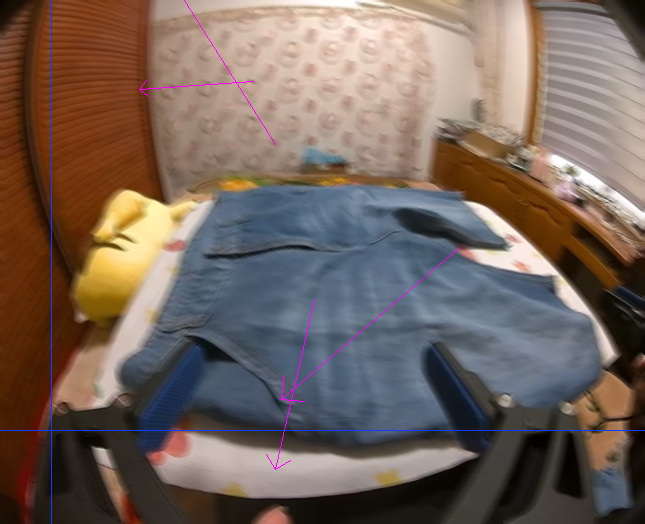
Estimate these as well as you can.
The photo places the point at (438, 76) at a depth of 1.64 metres.
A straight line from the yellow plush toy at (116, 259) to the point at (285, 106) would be 1.76 metres long.
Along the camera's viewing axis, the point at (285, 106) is 1.71 metres out.
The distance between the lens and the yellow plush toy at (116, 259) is 0.40 metres.
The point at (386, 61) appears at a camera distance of 1.57 metres.
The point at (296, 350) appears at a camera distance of 0.18 metres.
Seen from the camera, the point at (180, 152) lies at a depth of 1.75 metres.
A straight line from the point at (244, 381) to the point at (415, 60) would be 2.38 metres long.
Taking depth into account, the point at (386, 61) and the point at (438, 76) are 0.48 metres apart.
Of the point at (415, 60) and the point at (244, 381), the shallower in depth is the point at (244, 381).
